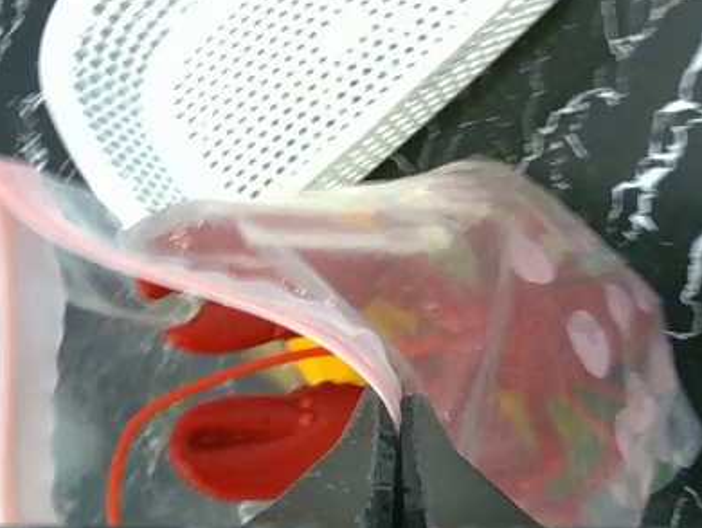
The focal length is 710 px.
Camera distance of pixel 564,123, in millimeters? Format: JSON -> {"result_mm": 433}
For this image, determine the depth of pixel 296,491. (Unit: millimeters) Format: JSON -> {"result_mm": 91}
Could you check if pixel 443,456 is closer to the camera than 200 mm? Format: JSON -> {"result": true}
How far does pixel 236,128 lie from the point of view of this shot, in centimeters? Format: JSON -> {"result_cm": 52.3}
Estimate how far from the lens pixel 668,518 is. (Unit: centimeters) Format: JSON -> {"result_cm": 36.0}
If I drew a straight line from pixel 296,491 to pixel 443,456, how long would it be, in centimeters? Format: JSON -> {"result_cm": 2.4}
